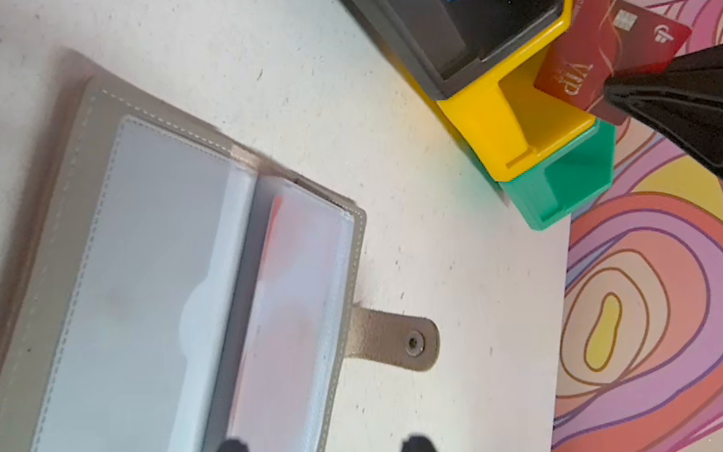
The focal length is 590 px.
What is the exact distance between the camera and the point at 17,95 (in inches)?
4.94

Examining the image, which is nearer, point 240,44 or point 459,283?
point 240,44

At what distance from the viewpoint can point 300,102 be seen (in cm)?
22.3

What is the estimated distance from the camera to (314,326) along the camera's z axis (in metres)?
0.234

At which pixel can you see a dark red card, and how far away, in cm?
(604, 54), 32.9 cm

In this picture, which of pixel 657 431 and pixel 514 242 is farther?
pixel 657 431

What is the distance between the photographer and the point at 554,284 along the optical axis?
708mm

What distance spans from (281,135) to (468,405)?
0.303m

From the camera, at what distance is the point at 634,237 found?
0.800m

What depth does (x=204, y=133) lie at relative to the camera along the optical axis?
0.171m

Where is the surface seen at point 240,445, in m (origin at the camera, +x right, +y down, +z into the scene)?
(-0.019, 0.030, 0.093)

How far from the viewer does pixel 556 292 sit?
72.4 cm

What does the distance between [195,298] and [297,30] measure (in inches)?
3.91

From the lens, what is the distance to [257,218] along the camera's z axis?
202mm

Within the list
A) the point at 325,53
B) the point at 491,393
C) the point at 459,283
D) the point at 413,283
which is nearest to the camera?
the point at 325,53

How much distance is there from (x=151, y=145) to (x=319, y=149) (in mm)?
92

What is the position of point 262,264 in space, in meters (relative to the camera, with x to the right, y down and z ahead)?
(-0.034, 0.011, 0.201)

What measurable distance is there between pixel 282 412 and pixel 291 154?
0.291ft
